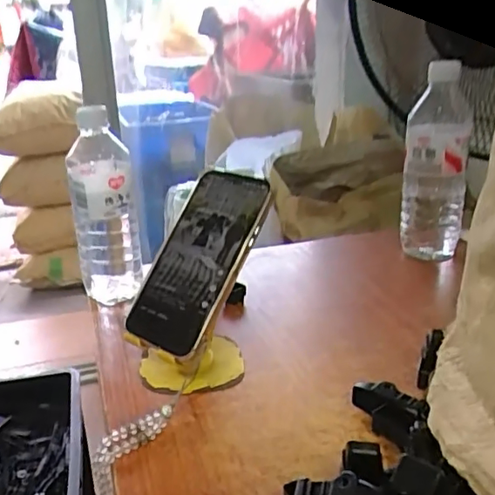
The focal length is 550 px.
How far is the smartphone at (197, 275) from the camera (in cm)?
47.0
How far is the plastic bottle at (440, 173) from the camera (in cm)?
64.7
